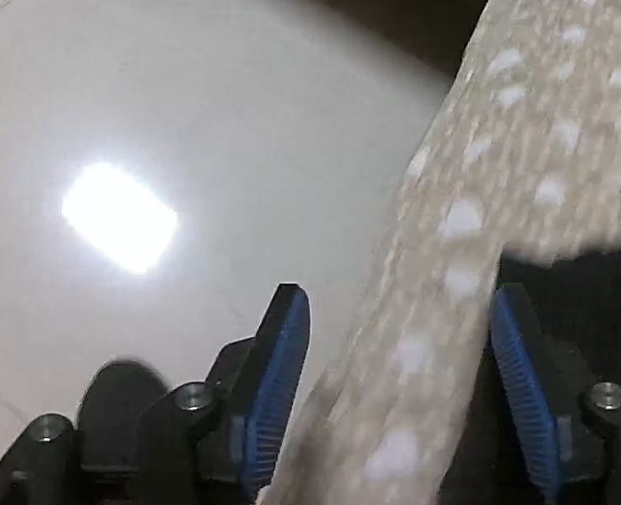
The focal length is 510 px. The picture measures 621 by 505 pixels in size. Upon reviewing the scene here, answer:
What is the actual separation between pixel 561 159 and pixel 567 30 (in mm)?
80

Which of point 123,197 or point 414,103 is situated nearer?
point 123,197

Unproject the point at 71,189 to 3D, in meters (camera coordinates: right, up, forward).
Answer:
(-0.248, 0.055, 0.485)

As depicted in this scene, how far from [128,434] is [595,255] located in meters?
0.151

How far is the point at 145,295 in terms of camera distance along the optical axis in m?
0.479

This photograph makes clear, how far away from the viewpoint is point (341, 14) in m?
0.580

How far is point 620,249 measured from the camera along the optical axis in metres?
0.157

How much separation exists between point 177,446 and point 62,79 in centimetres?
55.0

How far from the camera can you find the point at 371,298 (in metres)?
0.184

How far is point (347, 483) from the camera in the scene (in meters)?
0.159

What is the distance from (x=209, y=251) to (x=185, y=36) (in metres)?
0.251

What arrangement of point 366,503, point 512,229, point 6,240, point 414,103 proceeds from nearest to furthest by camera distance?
point 366,503
point 512,229
point 6,240
point 414,103

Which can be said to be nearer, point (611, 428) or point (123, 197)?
point (611, 428)

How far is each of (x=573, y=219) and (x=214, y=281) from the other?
0.375m

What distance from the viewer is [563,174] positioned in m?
0.179

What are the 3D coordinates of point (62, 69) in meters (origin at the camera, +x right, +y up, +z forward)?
(-0.291, 0.190, 0.510)

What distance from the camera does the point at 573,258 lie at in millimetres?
159

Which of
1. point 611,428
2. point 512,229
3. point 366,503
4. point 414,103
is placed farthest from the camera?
point 414,103

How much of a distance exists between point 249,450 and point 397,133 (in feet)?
1.688

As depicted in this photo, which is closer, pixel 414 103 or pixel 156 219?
pixel 156 219

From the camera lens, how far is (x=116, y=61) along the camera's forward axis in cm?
52.2

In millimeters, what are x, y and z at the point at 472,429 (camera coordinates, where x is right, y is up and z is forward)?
(47, -56, 147)

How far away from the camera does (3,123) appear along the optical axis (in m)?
0.484
